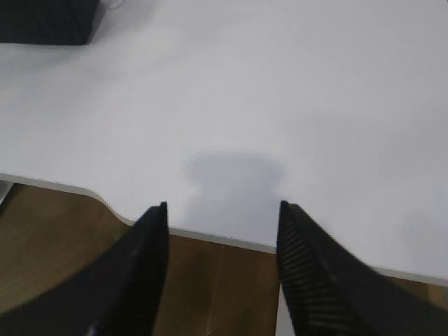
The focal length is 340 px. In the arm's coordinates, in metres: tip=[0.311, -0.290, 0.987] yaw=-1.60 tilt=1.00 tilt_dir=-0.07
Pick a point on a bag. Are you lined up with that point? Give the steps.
Bag: pixel (45, 21)
Spot straight below the gripper: (204, 314)
Offset right in the picture ≈ -0.211 m
Offset up in the picture ≈ 0.349 m
Picture right, in the arm's axes = (cos(yaw), sin(yaw)) = (cos(-1.60), sin(-1.60)) = (-0.029, -1.000)
Picture up, in the arm's axes = (-sin(yaw), cos(yaw)) = (1.000, -0.029)
Move = offset right * picture right + offset up * picture up = -0.211 * (-0.029, -1.000) + 0.349 * (1.000, -0.029) = (0.355, 0.201) m
New position = tip + move = (0.311, -0.290) + (0.355, 0.201) = (0.666, -0.089) m
Distance to move = sqrt(0.355^2 + 0.201^2) = 0.408 m
Lined up (within 0.02 m)? 0.408 >= 0.02, so no
